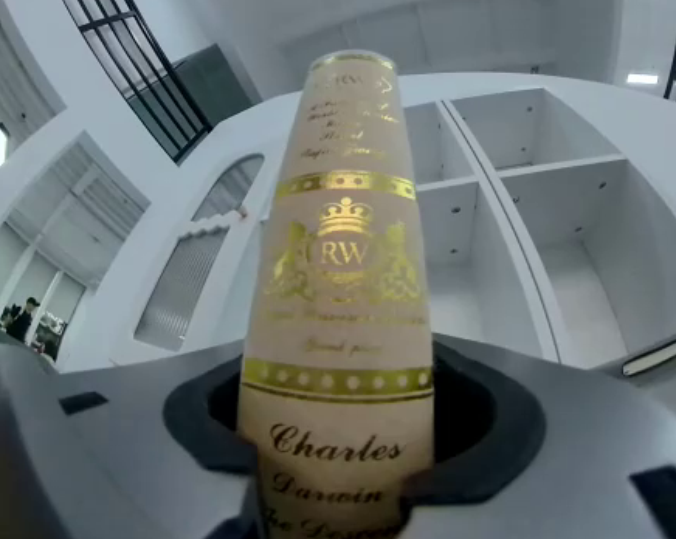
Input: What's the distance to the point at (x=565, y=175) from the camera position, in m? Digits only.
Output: 0.257
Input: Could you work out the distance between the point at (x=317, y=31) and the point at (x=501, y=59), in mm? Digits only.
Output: 3179
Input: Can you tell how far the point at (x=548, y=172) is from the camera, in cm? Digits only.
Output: 25.9
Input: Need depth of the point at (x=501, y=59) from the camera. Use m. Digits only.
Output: 2.347
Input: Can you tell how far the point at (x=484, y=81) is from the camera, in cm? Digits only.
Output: 90.5
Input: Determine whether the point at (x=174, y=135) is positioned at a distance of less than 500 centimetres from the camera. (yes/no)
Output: Yes
